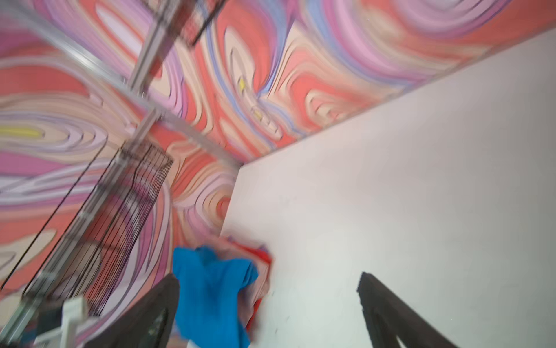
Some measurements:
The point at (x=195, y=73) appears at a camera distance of 23.1 inches.
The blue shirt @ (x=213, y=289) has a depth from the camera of 17.5 inches.
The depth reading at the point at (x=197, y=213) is 28.5 inches.
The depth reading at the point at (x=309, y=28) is 16.6 inches.
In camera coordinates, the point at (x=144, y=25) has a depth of 19.8 inches.
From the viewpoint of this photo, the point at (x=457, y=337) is 9.0 inches away.
